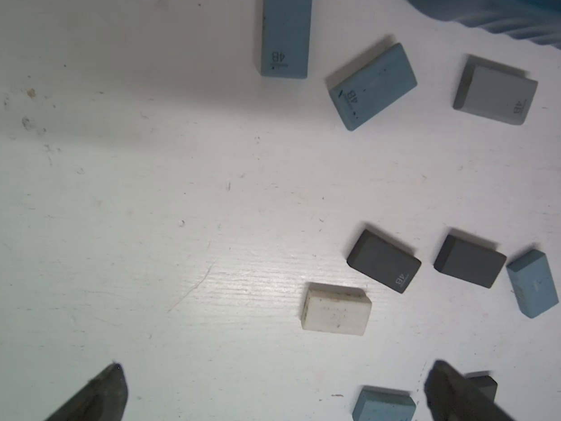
After turning this image a quarter turn counterclockwise, is the light blue eraser @ (531, 275) above or below the black eraser @ (377, 258)? Format: JSON -> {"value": "above"}
In a mirror-image copy of this photo, is the white eraser @ (335, 313) to the left or right of the light blue eraser @ (531, 275)? Format: JSON -> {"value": "right"}
For someone behind the camera facing the same way, is the black eraser @ (377, 258) on their left-hand side? Format: JSON -> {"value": "no"}
